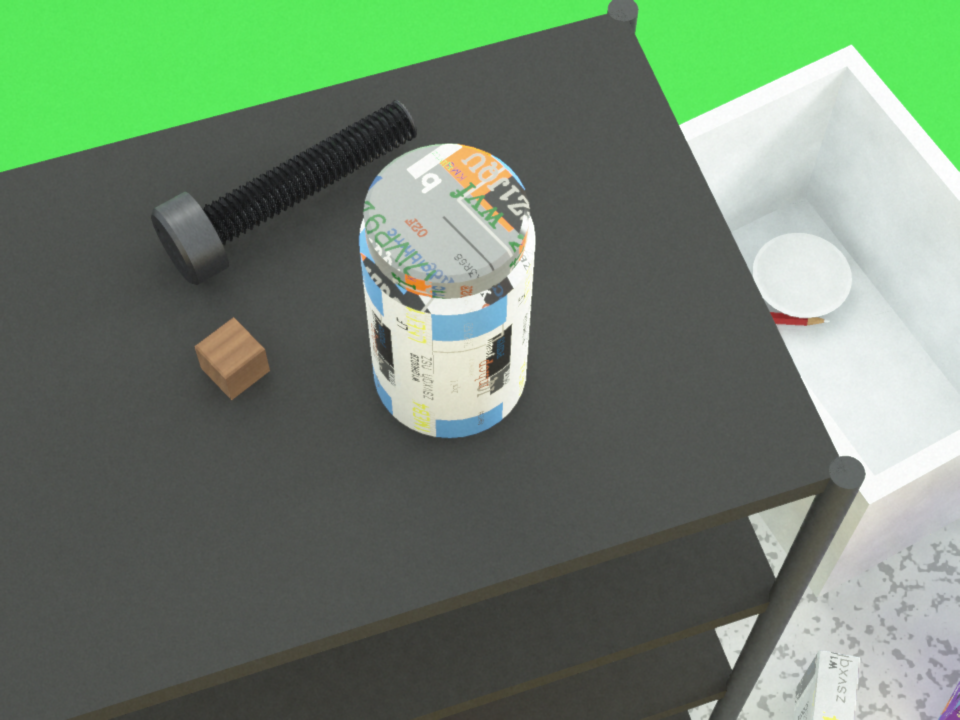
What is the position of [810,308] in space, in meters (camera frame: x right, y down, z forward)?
(0.255, -0.040, 1.243)

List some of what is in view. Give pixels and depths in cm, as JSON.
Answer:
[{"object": "block", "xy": [232, 358], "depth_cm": 67.3}, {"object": "bowl", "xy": [802, 275], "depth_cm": 125.8}]

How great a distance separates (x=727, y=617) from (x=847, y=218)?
534 mm

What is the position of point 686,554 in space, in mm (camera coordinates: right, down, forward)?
(105, 99, 819)

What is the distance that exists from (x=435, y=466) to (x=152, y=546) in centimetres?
12.0

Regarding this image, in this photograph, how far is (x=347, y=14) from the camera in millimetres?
2444

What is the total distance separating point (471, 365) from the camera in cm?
61.9

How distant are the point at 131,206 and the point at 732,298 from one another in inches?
10.81

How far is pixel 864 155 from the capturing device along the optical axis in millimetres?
1190

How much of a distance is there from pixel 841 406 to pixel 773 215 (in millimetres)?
175

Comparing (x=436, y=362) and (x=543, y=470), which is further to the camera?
(x=543, y=470)

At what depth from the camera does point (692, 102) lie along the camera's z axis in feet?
7.777

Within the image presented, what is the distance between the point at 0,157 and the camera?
7.598ft

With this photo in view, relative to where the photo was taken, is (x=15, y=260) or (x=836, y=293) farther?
(x=836, y=293)

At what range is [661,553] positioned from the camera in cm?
81.9

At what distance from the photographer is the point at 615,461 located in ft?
2.215

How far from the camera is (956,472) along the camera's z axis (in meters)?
1.049
